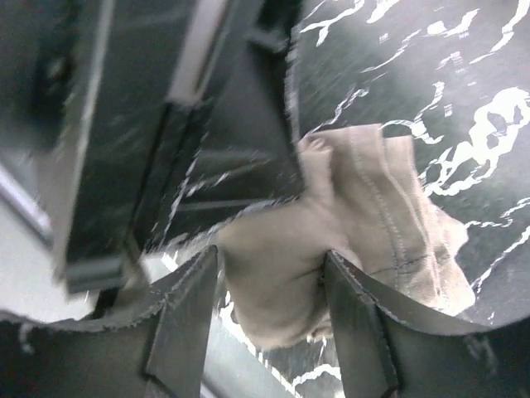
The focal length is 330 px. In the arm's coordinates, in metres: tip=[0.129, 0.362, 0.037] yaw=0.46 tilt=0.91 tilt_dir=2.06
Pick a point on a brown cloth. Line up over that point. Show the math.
Brown cloth: pixel (363, 207)
Where the gripper would land: (264, 244)
Offset right in the picture ≈ 0.046 m
Offset up in the picture ≈ 0.016 m
Picture right, in the arm's axes = (cos(yaw), sin(yaw)) = (cos(0.46), sin(0.46)) = (0.896, 0.444)
Picture up, in the arm's axes = (-sin(yaw), cos(yaw)) = (-0.444, 0.896)
Move = offset right · picture right + offset up · picture up = 0.046 · (0.896, 0.444) + 0.016 · (-0.444, 0.896) = (0.034, 0.035) m
New position = tip + move = (0.129, 0.362) + (0.034, 0.035) = (0.163, 0.397) m
Distance to move = √(0.034² + 0.035²) = 0.049 m
Lined up already (within 0.02 m)? 0.049 ≥ 0.02, so no
